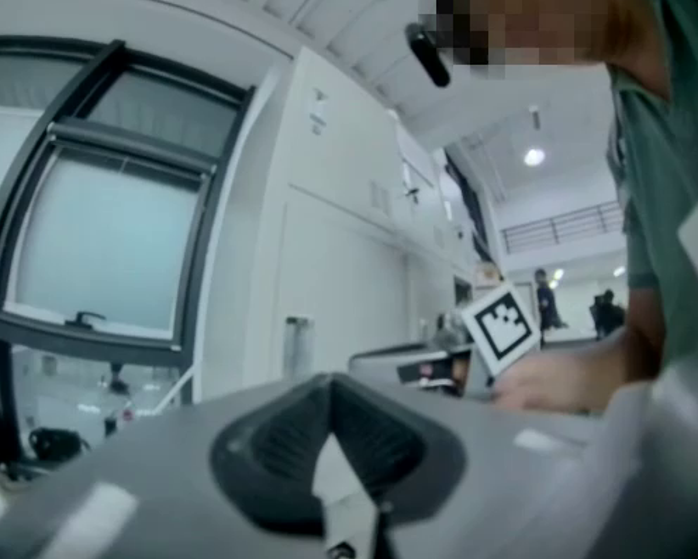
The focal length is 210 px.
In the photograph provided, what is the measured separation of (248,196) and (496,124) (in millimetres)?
5689

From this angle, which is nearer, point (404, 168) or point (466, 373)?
point (466, 373)

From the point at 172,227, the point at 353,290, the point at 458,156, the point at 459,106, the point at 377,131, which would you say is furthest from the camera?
the point at 458,156

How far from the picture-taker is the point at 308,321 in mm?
265

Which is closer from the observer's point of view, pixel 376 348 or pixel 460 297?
pixel 376 348

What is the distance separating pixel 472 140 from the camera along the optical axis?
3.948 m

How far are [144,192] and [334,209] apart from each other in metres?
0.948

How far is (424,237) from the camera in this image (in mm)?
542

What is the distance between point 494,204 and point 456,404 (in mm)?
7662

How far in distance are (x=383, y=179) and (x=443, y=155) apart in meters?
2.858

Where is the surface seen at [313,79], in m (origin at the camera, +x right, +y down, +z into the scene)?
(-0.068, -0.429, 0.341)

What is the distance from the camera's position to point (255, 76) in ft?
2.911

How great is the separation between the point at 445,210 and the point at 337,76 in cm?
54.9

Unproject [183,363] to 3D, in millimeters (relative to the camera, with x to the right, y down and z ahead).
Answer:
(-620, 334, 641)

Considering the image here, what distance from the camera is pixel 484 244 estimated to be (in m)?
4.656

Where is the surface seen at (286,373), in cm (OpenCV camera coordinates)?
(-7.2, 11.3, 23.3)

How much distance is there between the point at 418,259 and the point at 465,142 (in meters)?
5.325

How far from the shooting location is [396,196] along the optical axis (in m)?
0.473

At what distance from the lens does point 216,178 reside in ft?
2.604

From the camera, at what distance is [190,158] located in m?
0.704

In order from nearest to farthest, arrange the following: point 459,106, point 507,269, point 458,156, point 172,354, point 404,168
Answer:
point 404,168, point 172,354, point 459,106, point 458,156, point 507,269

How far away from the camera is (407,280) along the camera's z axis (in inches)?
17.51

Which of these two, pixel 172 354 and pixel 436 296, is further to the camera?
pixel 172 354
